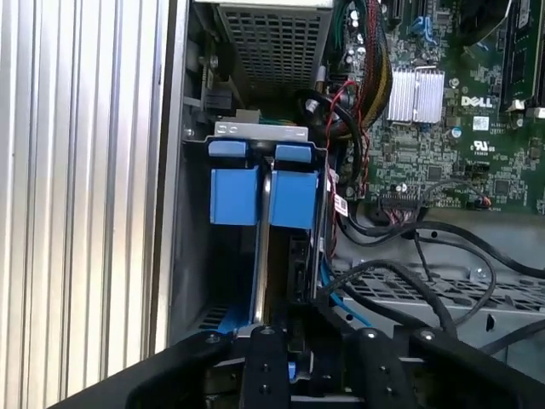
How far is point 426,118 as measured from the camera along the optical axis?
284mm

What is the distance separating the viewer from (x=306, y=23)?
15.9 cm

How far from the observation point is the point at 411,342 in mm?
103

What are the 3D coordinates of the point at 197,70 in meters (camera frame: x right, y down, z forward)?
(-0.039, -0.072, 0.175)

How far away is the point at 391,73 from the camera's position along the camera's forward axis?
9.05 inches

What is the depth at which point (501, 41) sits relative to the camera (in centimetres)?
28.3

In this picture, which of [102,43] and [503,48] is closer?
[503,48]

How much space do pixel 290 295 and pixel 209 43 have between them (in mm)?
136

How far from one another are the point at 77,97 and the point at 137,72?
6.1 centimetres

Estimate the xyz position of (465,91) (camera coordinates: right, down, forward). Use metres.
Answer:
(0.166, -0.101, 0.286)

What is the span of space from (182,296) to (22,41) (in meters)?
0.310

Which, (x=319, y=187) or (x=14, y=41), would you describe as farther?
(x=14, y=41)

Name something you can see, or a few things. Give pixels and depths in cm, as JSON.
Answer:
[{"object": "disk", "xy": [293, 192], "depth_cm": 15.9}]

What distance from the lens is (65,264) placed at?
0.316 m

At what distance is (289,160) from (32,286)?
297 millimetres

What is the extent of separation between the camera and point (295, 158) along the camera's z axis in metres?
0.154

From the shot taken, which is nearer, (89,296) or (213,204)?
(213,204)

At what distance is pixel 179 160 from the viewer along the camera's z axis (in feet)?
0.503
